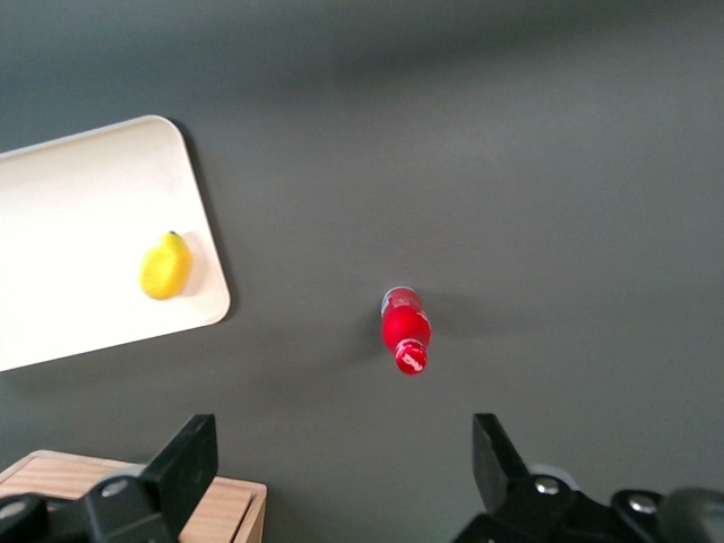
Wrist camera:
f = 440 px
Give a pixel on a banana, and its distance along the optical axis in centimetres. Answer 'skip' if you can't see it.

skip

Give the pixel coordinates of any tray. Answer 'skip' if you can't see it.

(68, 216)

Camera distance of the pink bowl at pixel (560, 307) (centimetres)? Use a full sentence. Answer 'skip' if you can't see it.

skip

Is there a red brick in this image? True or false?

False.

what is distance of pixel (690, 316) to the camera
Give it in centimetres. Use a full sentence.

The camera depth at pixel (690, 316) is 55.3cm.

